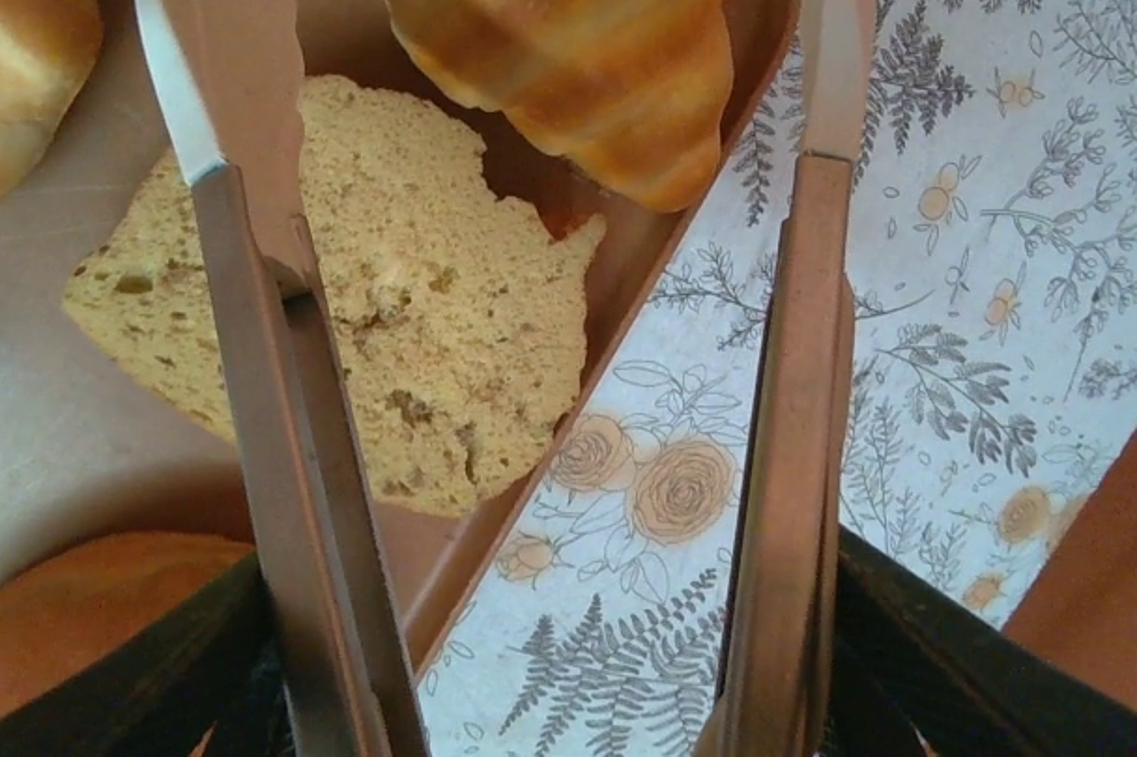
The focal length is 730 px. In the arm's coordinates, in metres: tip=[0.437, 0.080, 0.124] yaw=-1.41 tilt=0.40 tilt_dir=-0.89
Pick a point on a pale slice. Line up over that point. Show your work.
Pale slice: at (408, 328)
Going straight down, the gripper lands at: (428, 359)
Gap right in the picture ≈ -0.005 m
Gap up in the picture ≈ 0.008 m
Picture right, in the arm's axes = (cos(yaw), sin(yaw)) = (cos(-1.41), sin(-1.41)) = (0.160, -0.987)
Picture up, in the arm's axes = (-sin(yaw), cos(yaw)) = (0.987, 0.160)
Move = gap right · picture right + gap up · picture up = -0.005 · (0.160, -0.987) + 0.008 · (0.987, 0.160) = (0.007, 0.006) m
New position = tip + move = (0.437, 0.080) + (0.007, 0.006) = (0.444, 0.086) m
Length of the move = √(0.007² + 0.006²) = 0.009 m
Already lined up (within 0.02 m)? 0.009 < 0.02, so yes
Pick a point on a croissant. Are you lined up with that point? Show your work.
Croissant: at (558, 10)
Going straight down, the gripper lands at: (428, 359)
Gap right in the picture ≈ 0.024 m
Gap up in the picture ≈ 0.075 m
Picture right, in the arm's axes = (cos(yaw), sin(yaw)) = (cos(-1.41), sin(-1.41)) = (0.160, -0.987)
Picture up, in the arm's axes = (-sin(yaw), cos(yaw)) = (0.987, 0.160)
Move = gap right · picture right + gap up · picture up = 0.024 · (0.160, -0.987) + 0.075 · (0.987, 0.160) = (0.078, -0.012) m
New position = tip + move = (0.437, 0.080) + (0.078, -0.012) = (0.515, 0.068) m
Length of the move = √(0.078² + (-0.012)²) = 0.079 m
Lined up (within 0.02 m)? 0.079 ≥ 0.02, so no
